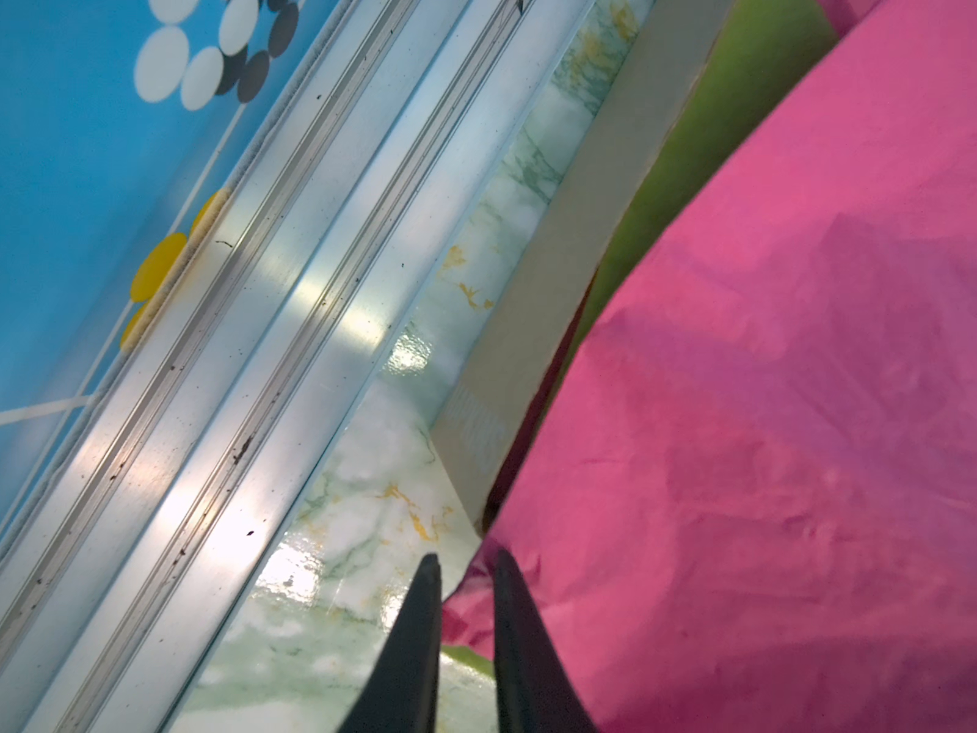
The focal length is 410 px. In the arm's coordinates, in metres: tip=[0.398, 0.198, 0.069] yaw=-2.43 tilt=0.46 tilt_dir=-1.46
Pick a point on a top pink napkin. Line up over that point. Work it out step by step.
Top pink napkin: pixel (772, 380)
Spot straight below the gripper: (458, 576)
Gap right in the image ≈ 0.073 m
Gap up in the image ≈ 0.042 m
Image right, in the arm's axes = (cos(yaw), sin(yaw)) = (cos(-2.43), sin(-2.43)) = (-0.757, -0.653)
Image up, in the arm's axes = (-sin(yaw), cos(yaw)) = (0.653, -0.757)
Move = gap right · image right + gap up · image up = 0.073 · (-0.757, -0.653) + 0.042 · (0.653, -0.757) = (-0.028, -0.079) m
New position = tip + move = (0.398, 0.198) + (-0.028, -0.079) = (0.370, 0.119) m
Distance to move = √((-0.028)² + (-0.079)²) = 0.084 m
Lined up before moving (within 0.02 m)? 0.084 ≥ 0.02, so no
